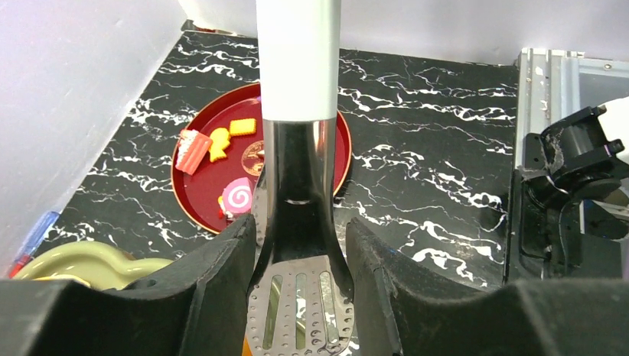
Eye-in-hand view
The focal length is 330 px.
The surface at column 289, row 325 or the surface at column 5, row 198, farther from camera?
I'd go with the surface at column 5, row 198.

Please give distance of the surface at column 364, row 301 from the surface at column 327, row 302.
Just about 0.024 m.

Give the depth of the surface at column 364, row 301 relative to the camera.
It's roughly 0.104 m from the lens.

Quick check: how far is the surface at column 549, row 241 from the surface at column 329, row 221?
0.450 m or so.

Does the camera see the surface at column 529, row 140 from a shorter distance than the surface at column 327, row 302?
No

